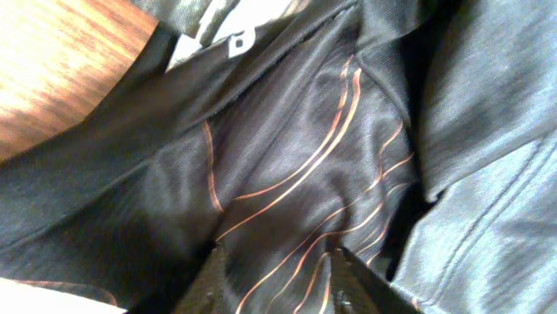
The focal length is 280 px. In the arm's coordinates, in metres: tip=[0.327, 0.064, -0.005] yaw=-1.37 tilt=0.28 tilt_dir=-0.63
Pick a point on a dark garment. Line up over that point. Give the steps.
Dark garment: at (250, 156)
Where the gripper would land: (271, 244)
Offset right in the image ≈ -0.008 m
Offset up in the image ≈ 0.033 m
Image right, in the arm's axes = (cos(yaw), sin(yaw)) = (cos(-1.37), sin(-1.37)) = (0.199, -0.980)
Image up, in the arm's axes = (-sin(yaw), cos(yaw)) = (0.980, 0.199)
Move = offset right * image right + offset up * image up = -0.008 * (0.199, -0.980) + 0.033 * (0.980, 0.199) = (0.031, 0.014) m
Goal = tip + move = (0.327, 0.064) + (0.031, 0.014) = (0.358, 0.078) m
Distance to move = sqrt(0.031^2 + 0.014^2) = 0.034 m
Already lined up (within 0.02 m)? 0.034 >= 0.02, so no
